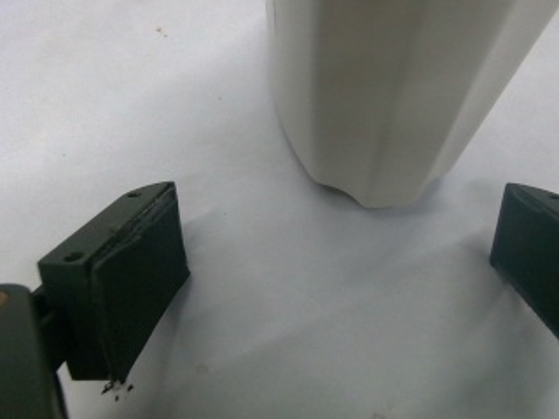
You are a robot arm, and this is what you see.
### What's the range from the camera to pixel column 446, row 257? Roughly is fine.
10 cm

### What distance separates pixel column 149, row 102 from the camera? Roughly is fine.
13 cm

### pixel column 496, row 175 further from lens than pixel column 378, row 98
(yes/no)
yes

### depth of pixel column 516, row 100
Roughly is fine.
12 cm

